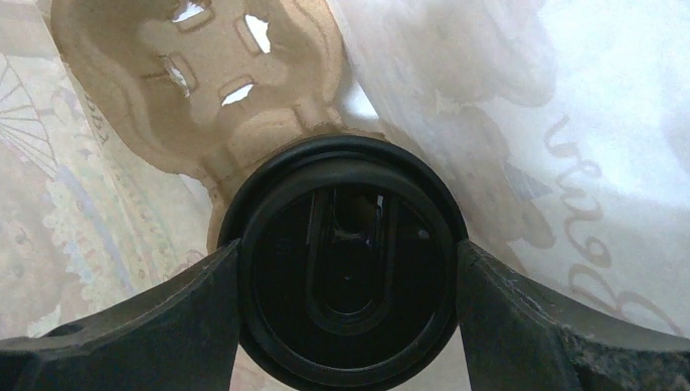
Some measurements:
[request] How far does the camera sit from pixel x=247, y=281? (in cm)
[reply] Its depth is about 13.6 cm.
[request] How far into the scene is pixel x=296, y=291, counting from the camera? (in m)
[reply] 0.144 m from the camera.
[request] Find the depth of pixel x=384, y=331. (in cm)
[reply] About 14.9 cm from the camera.
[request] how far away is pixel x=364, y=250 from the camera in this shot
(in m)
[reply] It's 0.146 m away.
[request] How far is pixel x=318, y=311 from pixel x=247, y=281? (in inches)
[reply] Best guess: 1.0 in.
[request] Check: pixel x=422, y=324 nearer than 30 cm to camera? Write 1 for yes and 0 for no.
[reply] 1
